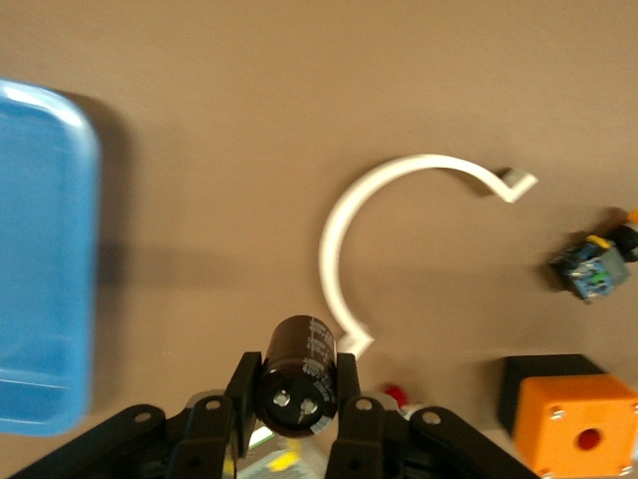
Which is nearer in depth, the surface at (x=525, y=260) or the capacitor at (x=299, y=355)? -> the capacitor at (x=299, y=355)
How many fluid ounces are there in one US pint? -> 16 US fluid ounces.
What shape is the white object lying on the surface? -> It is a curved, open C-like arc with angled ends.
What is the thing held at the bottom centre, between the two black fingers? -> A cylindrical electrolytic capacitor.
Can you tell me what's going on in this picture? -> A black gripper holds a dark cylindrical component above a brown surface, with a blue tray, a white curved piece, an orange and black box and a few small parts around it.
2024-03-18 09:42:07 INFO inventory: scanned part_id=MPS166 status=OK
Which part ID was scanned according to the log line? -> The scanned part ID was MPS166.
